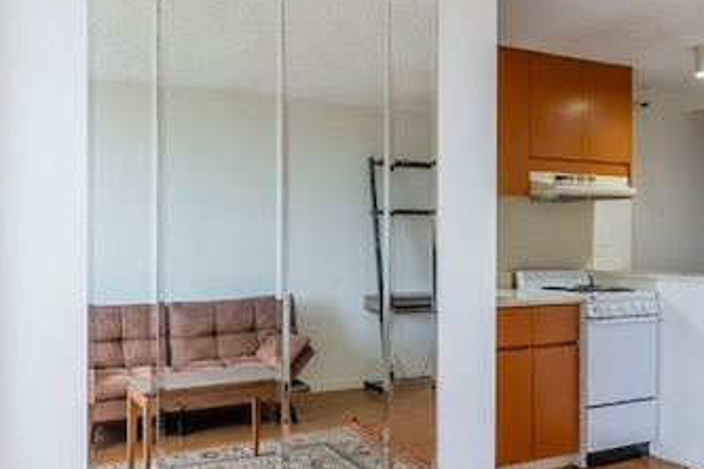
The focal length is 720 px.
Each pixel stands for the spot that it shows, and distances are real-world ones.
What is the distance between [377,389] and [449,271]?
0.49m

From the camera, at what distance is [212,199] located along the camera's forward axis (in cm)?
231

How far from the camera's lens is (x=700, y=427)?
3727mm

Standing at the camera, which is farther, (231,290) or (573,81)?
(573,81)

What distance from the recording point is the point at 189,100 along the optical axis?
2.28m

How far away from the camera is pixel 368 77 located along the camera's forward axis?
2548 mm

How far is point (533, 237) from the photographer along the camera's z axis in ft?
15.0

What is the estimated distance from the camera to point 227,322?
2.31 meters

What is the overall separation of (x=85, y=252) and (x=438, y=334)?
1.16 m

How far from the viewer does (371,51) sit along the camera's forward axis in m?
2.55

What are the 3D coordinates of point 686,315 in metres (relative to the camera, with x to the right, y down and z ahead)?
(1.89, 0.46, 3.87)

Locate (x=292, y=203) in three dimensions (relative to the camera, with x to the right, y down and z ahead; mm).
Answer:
(-188, -97, 2423)

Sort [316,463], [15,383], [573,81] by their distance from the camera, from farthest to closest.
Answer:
[573,81] > [316,463] > [15,383]

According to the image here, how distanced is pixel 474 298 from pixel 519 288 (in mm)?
1898

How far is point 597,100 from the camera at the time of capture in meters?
4.29

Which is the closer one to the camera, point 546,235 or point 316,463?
point 316,463

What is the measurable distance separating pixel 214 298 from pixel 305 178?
50 cm

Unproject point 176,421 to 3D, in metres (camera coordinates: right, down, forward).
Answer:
(-0.53, 0.58, 2.24)

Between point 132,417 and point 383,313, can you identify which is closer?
point 132,417

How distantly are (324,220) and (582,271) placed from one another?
2.71 meters

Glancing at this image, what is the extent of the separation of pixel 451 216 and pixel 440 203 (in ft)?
0.20

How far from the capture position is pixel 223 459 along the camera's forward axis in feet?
7.44

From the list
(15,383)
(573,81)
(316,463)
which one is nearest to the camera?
(15,383)
